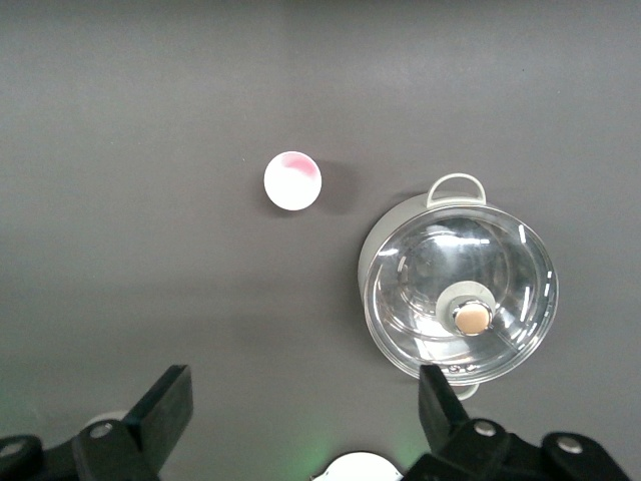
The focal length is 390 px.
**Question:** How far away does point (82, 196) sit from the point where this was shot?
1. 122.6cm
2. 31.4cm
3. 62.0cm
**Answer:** 3

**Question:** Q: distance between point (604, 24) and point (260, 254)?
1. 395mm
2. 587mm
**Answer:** 2

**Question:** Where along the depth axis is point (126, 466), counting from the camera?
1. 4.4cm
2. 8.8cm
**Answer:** 2

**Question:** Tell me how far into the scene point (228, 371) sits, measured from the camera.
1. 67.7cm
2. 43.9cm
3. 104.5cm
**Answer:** 1

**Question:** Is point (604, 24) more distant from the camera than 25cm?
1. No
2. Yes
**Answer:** 2

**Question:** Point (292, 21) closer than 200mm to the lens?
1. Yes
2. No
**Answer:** 2

